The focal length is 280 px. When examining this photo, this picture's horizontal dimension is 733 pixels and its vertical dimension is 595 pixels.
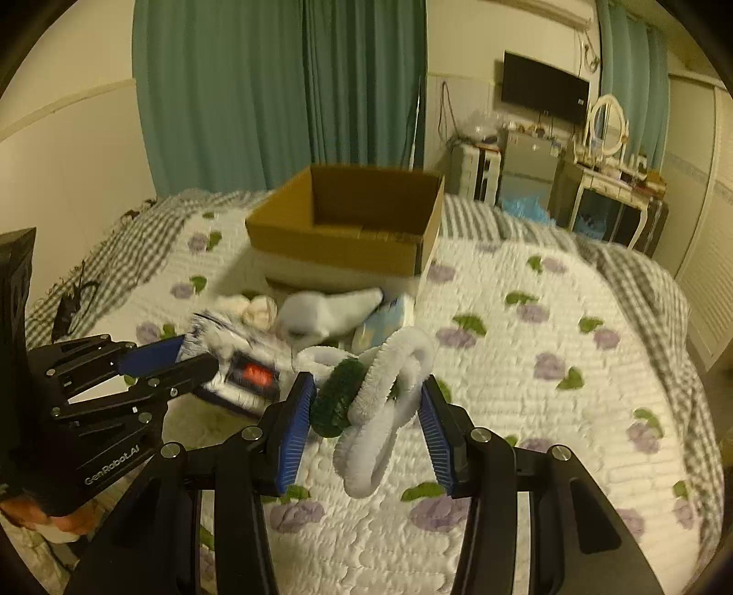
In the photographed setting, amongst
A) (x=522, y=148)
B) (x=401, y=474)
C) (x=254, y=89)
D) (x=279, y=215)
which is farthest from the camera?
(x=522, y=148)

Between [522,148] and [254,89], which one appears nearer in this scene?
[254,89]

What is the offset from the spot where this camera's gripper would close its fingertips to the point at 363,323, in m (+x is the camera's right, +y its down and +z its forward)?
(-0.004, -0.019, 0.177)

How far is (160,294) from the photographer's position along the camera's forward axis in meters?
0.369

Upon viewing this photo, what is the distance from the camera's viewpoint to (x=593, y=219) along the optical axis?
1.614 m

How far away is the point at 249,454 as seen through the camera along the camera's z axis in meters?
0.064

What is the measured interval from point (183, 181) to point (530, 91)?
7.280 feet

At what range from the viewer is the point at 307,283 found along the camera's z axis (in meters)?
0.347

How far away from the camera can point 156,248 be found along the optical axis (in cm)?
41.6

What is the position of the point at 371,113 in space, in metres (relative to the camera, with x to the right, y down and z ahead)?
(0.044, -1.494, 1.803)

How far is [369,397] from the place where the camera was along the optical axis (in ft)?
0.304

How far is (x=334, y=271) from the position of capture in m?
0.314

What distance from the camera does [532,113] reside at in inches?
56.46

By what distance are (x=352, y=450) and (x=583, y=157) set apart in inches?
91.46

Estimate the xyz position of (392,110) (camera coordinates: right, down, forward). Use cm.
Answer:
(20.5, -150.3, 177.0)

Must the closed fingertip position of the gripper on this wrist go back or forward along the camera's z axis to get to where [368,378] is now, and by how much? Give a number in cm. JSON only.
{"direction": "back", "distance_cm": 3.4}

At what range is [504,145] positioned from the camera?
1425 millimetres

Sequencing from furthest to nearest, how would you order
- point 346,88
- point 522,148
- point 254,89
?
point 346,88 → point 522,148 → point 254,89

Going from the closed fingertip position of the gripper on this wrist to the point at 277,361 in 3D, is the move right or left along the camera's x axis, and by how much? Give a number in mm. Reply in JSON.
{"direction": "left", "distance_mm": 60}

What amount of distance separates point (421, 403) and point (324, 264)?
0.232 meters

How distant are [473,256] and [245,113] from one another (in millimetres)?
1444

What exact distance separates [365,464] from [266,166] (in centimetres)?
176.3

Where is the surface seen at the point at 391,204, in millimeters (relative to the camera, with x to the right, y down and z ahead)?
(41, -163, 429)

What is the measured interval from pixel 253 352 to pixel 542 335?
0.311m

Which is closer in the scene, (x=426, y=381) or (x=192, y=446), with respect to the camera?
(x=426, y=381)

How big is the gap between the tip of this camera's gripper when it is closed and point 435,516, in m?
0.125

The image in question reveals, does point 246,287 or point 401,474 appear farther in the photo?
point 246,287
